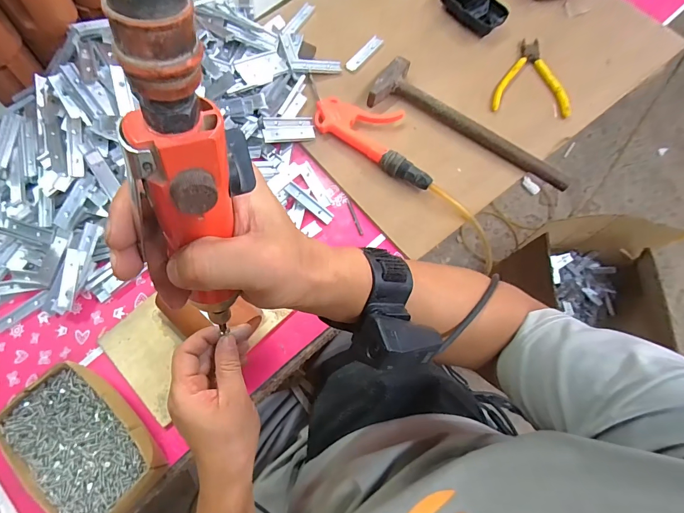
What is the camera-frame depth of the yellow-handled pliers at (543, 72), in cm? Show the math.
Opposite edges: (490, 101), (570, 101)
True size parallel to the image plane: about 12.4 cm
Apparent size = 570 - 490 = 80 px
Focal length: about 360 px
Distance = focal length * true size / apparent size = 360 * 12.4 / 80 = 55.8 cm
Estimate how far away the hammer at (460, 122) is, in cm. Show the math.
Opposite edges: (367, 96), (568, 184)
True size parallel to the image plane: about 32.5 cm
Apparent size = sqrt((568 - 367)^2 + (184 - 96)^2) = 219 px
Distance = focal length * true size / apparent size = 360 * 32.5 / 219 = 53.4 cm
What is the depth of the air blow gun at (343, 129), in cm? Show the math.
Opposite edges: (315, 107), (433, 180)
True size parallel to the image plane: about 20.5 cm
Apparent size = sqrt((433 - 315)^2 + (180 - 107)^2) = 139 px
Distance = focal length * true size / apparent size = 360 * 20.5 / 139 = 53.1 cm
